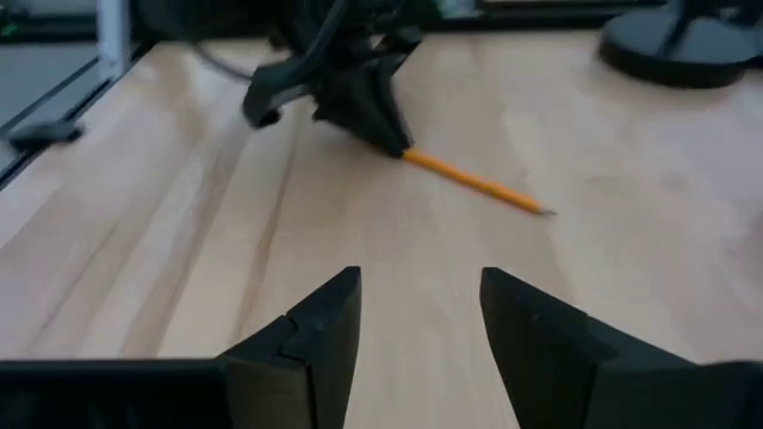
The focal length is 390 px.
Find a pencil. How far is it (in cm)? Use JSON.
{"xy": [414, 156], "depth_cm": 31.9}
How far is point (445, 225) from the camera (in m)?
0.27
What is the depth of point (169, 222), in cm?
27.6
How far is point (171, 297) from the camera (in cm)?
23.1
